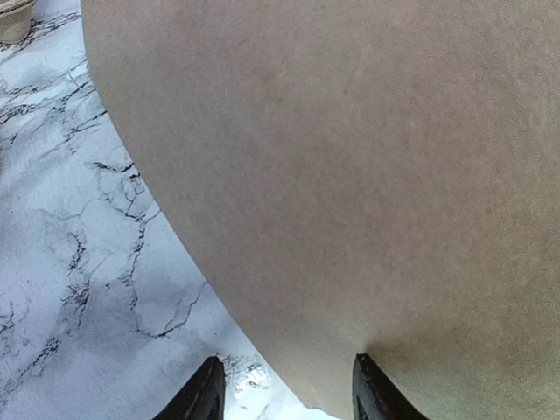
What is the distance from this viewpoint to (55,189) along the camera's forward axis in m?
0.125

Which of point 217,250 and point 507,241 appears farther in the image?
point 217,250

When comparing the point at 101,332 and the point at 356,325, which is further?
the point at 101,332

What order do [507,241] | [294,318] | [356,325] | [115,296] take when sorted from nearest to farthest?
[507,241]
[356,325]
[294,318]
[115,296]

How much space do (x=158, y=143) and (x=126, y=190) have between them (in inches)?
1.85

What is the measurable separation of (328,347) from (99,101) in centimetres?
18.2

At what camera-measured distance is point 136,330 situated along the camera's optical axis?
0.127 metres

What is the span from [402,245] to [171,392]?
135mm

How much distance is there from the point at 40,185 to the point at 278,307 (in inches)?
5.53

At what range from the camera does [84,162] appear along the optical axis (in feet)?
0.447

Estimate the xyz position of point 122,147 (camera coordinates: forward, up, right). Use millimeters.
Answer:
(148, 39, -93)

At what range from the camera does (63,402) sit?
0.098 metres

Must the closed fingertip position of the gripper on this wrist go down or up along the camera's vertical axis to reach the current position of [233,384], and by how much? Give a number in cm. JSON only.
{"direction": "down", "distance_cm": 3.7}

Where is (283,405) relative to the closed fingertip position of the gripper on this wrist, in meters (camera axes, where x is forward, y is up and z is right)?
(0.054, -0.056, -0.002)

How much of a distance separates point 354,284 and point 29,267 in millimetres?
153

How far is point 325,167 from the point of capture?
6.4 cm

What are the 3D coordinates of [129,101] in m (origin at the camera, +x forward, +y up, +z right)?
(0.117, 0.053, -0.072)

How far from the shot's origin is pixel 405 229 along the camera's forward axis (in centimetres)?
5.8

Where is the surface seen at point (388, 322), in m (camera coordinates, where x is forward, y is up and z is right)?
(0.075, -0.030, 0.028)

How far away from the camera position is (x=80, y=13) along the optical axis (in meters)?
0.153

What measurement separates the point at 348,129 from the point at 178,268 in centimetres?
12.1

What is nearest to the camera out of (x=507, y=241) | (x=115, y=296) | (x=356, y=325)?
(x=507, y=241)

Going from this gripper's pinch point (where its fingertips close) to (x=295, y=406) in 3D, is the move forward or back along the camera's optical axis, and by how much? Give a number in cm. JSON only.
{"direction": "forward", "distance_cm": 5.6}

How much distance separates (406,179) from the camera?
0.174ft

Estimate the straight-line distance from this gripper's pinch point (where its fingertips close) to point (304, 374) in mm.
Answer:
42

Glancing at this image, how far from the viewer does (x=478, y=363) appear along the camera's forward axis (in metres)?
0.060

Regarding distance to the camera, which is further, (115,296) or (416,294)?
(115,296)
